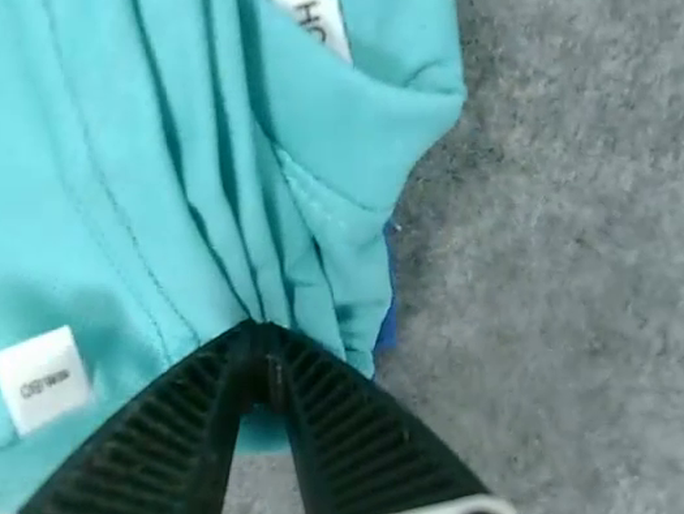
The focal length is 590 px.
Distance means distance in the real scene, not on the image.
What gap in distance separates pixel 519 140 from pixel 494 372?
0.06 m

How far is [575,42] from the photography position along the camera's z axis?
0.452 ft

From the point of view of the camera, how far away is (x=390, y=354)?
0.502 feet

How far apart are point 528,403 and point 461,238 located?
0.05 metres

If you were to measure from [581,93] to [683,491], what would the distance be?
0.12 metres

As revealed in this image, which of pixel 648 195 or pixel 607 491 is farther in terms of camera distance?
pixel 607 491

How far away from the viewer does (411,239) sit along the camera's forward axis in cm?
14.5

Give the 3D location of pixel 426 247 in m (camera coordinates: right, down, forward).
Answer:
(0.021, -0.002, 0.146)

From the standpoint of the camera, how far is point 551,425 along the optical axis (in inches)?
6.55

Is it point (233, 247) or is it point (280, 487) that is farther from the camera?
point (280, 487)

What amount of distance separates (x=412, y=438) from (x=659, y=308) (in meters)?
0.10

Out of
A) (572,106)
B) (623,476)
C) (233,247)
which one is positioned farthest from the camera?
(623,476)

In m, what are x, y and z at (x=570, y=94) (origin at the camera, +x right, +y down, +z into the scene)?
(0.053, -0.038, 0.141)

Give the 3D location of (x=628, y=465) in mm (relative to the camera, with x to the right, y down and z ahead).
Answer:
(82, 59, 174)

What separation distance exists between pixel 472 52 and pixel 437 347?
0.235 ft

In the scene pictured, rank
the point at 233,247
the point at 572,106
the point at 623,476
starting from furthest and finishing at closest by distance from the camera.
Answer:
the point at 623,476 > the point at 572,106 > the point at 233,247

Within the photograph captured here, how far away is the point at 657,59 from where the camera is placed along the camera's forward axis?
0.14 metres

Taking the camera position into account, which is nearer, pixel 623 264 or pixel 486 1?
pixel 486 1

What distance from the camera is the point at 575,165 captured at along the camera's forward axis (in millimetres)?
146

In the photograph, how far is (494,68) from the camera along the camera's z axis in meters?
0.14

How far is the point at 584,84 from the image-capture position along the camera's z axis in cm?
14.1

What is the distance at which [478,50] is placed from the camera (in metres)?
0.14

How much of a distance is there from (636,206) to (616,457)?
0.238ft
